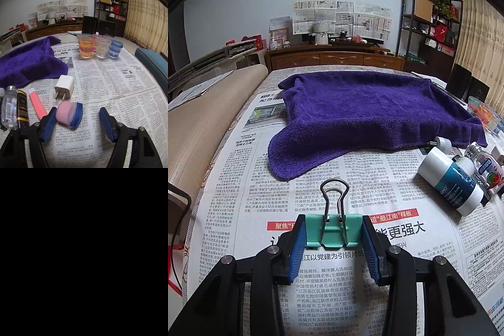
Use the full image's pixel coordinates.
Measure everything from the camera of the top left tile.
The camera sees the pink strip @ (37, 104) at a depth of 11.0 cm.
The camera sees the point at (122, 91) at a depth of 14.9 cm.
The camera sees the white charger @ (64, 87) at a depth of 11.7 cm.
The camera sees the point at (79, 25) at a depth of 157.2 cm.
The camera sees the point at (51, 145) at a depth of 7.9 cm.
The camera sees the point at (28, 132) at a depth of 5.4 cm.
